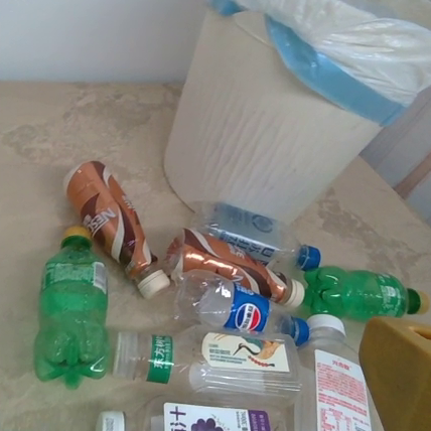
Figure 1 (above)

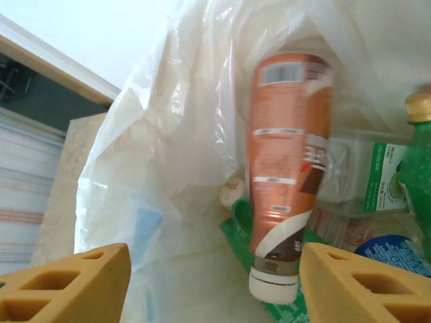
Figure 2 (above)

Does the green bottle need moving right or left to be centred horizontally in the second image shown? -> left
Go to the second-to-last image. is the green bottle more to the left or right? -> left
